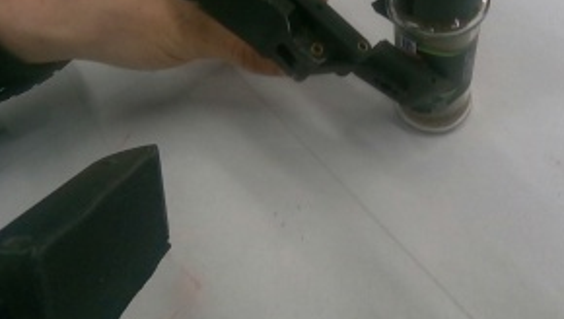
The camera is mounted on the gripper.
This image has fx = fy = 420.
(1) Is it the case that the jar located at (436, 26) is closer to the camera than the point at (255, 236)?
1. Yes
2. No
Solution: 1
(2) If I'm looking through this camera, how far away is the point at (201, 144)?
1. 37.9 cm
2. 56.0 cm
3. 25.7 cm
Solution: 3
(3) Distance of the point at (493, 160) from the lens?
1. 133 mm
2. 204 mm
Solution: 2
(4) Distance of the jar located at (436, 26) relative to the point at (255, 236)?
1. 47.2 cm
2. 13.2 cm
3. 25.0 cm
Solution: 2
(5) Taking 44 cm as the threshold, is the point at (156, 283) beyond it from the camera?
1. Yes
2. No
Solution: 2
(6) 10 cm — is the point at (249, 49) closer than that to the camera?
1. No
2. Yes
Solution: 1
